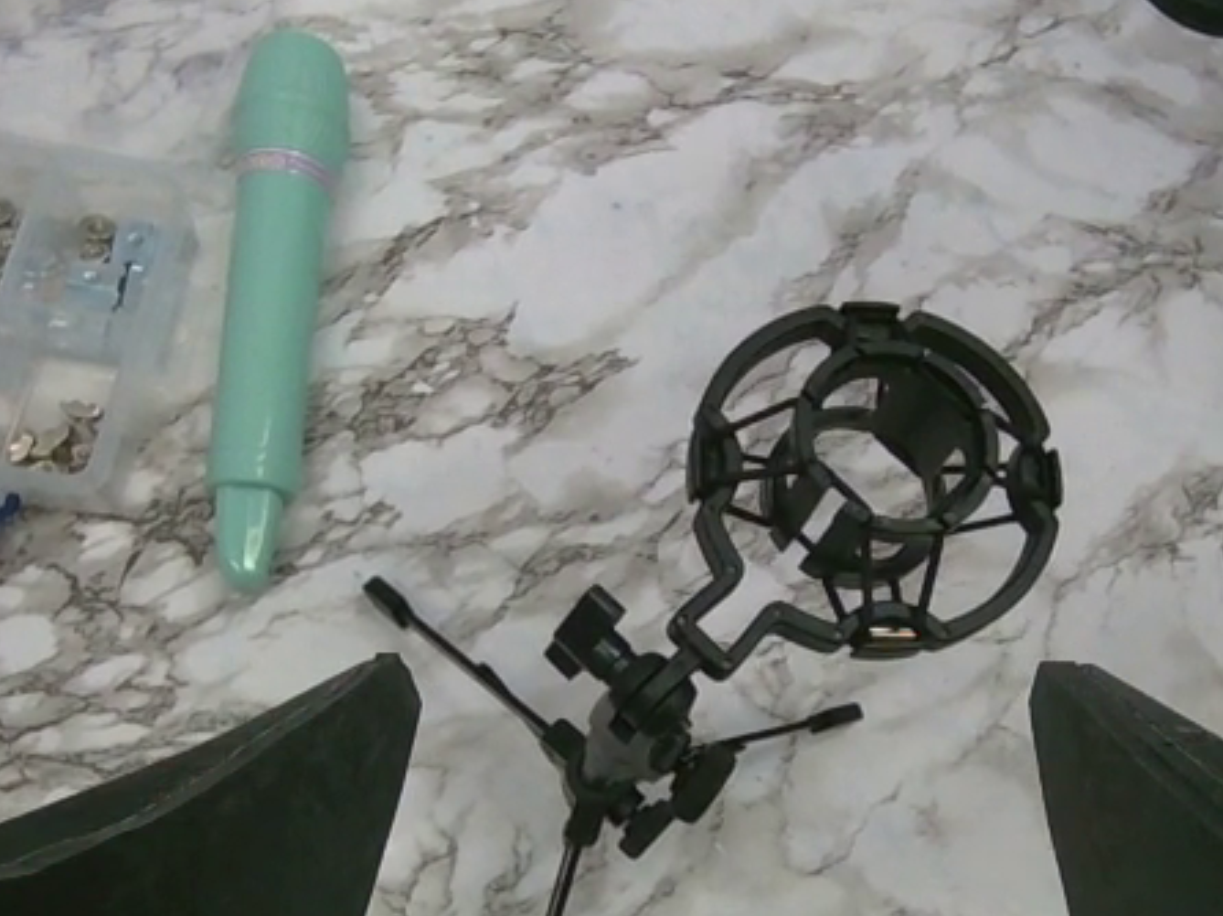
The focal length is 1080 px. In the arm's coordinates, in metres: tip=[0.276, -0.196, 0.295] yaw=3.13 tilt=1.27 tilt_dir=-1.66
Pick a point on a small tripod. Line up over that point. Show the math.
Small tripod: pixel (637, 741)
Going straight down, the gripper lands at: (583, 869)
Gap right in the picture: about 0.001 m
Gap up in the picture: about 0.015 m
Picture right, in the arm's axes = (cos(yaw), sin(yaw)) = (cos(3.13), sin(3.13)) = (-1.000, 0.012)
Picture up, in the arm's axes = (-sin(yaw), cos(yaw)) = (-0.012, -1.000)
Move = gap right * picture right + gap up * picture up = 0.001 * (-1.000, 0.012) + 0.015 * (-0.012, -1.000) = (-0.001, -0.015) m
New position = tip + move = (0.276, -0.196) + (-0.001, -0.015) = (0.275, -0.211) m
Length of the move = sqrt((-0.001)^2 + (-0.015)^2) = 0.015 m
Lined up to begin with (within 0.02 m)? 0.015 < 0.02, so yes
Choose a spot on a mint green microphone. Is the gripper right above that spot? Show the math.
Mint green microphone: pixel (289, 119)
Going straight down, the gripper lands at: (583, 869)
Gap right in the picture: about -0.135 m
Gap up in the picture: about 0.287 m
Picture right, in the arm's axes = (cos(yaw), sin(yaw)) = (cos(3.13), sin(3.13)) = (-1.000, 0.012)
Picture up, in the arm's axes = (-sin(yaw), cos(yaw)) = (-0.012, -1.000)
Move = gap right * picture right + gap up * picture up = -0.135 * (-1.000, 0.012) + 0.287 * (-0.012, -1.000) = (0.132, -0.289) m
New position = tip + move = (0.276, -0.196) + (0.132, -0.289) = (0.408, -0.485) m
Length of the move = sqrt(0.132^2 + (-0.289)^2) = 0.318 m
Lined up (within 0.02 m)? 0.318 >= 0.02, so no
